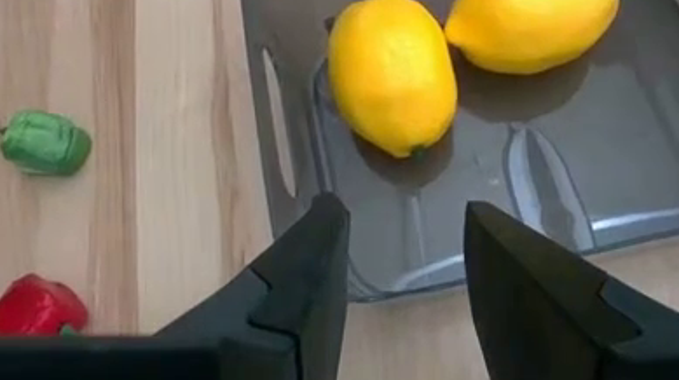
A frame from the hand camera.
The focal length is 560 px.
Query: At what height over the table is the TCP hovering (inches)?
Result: 4.9 inches.
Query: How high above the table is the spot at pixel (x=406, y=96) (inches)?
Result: 1.8 inches.
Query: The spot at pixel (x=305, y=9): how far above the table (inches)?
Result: 1.4 inches.
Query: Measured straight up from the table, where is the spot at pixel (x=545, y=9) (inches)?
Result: 1.9 inches.
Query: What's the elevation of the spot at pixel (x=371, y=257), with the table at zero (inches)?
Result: 0.0 inches.
